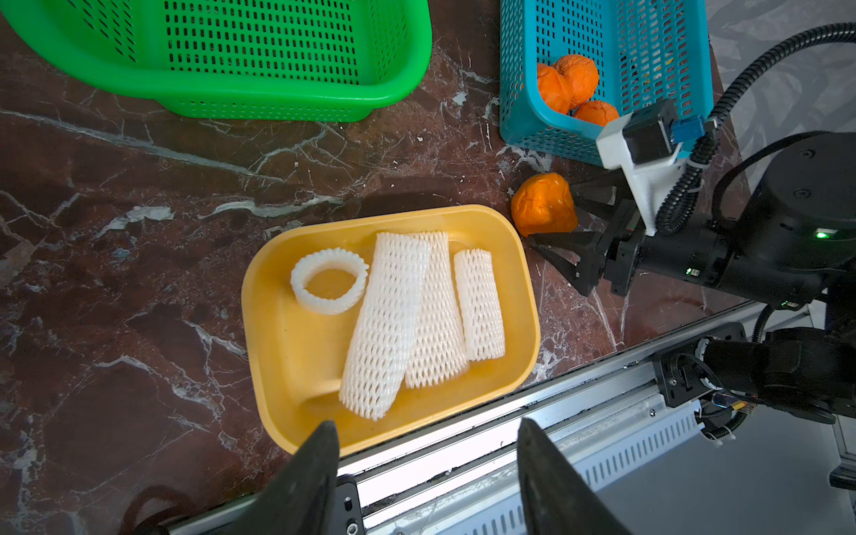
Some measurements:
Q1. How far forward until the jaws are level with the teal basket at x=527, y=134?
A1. 0.297 m.

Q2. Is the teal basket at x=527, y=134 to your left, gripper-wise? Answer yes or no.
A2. No.

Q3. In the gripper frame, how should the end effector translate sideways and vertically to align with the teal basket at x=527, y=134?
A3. Right 0.113 m, up 0.060 m.

